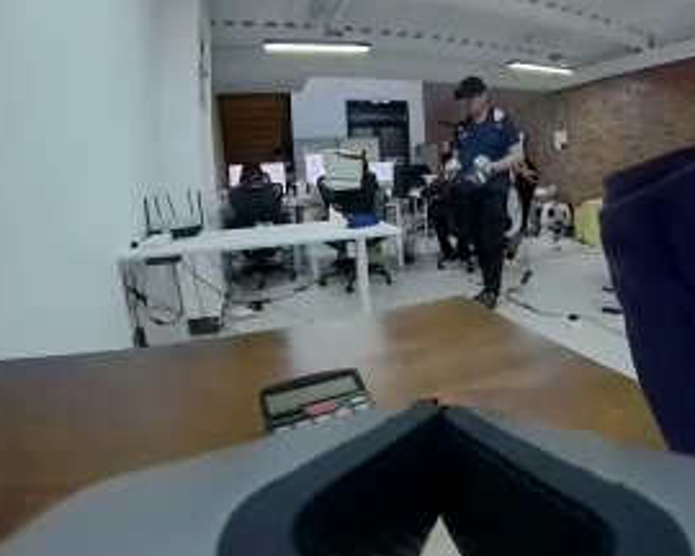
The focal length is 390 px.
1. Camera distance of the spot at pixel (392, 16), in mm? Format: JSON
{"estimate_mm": 3586}
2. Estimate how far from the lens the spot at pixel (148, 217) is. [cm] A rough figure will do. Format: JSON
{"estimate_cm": 196}
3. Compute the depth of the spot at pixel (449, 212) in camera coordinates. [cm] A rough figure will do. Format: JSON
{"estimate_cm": 343}
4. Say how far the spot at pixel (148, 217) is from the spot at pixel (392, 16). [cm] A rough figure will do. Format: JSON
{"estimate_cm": 331}
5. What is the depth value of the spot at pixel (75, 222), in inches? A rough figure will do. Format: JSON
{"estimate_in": 47}
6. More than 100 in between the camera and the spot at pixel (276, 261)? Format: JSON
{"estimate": true}
